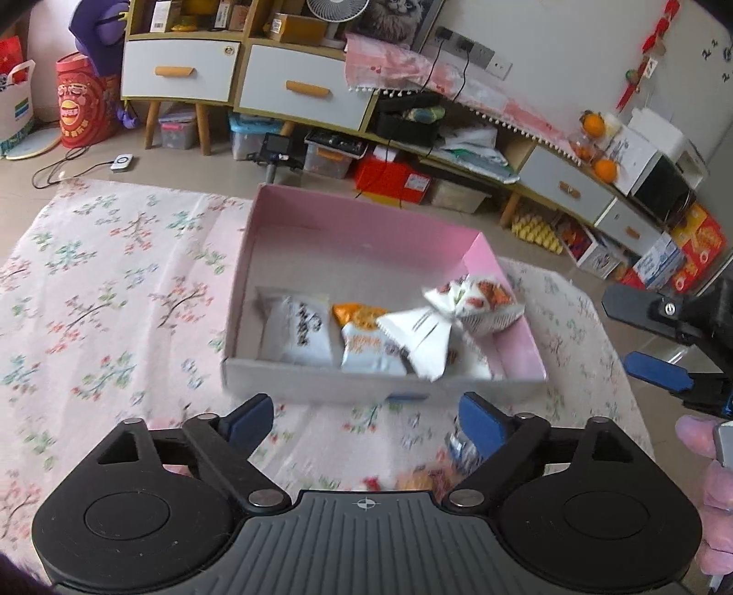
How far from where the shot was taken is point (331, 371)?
199mm

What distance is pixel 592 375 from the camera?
0.364 metres

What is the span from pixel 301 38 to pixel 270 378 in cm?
91.2

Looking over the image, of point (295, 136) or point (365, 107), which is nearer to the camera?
point (365, 107)

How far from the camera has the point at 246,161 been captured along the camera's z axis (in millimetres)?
958

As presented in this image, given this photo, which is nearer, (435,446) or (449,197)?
(435,446)

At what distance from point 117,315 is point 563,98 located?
59.61 inches

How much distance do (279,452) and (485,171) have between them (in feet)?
3.394

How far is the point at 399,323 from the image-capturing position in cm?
26.0

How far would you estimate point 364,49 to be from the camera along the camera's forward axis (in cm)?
72.0

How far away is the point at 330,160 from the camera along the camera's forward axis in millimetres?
990

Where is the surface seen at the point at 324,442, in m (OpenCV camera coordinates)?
(-0.029, 0.085, 0.219)

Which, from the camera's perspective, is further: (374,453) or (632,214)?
(632,214)

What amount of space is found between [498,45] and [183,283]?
127.3 centimetres

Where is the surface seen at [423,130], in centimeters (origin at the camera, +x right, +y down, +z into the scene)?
(15.9, -54.2, 88.6)

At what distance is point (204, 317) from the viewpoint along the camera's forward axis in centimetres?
24.6

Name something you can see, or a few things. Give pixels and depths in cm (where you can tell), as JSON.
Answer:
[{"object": "red box", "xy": [394, 176], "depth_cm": 101.7}, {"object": "pink glove", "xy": [709, 481]}, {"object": "pink box", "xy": [366, 224], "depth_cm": 34.8}, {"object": "red-printed bag", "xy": [480, 300], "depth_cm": 27.9}, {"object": "floral cloth", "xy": [106, 293], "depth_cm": 22.2}]

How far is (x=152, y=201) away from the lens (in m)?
0.299
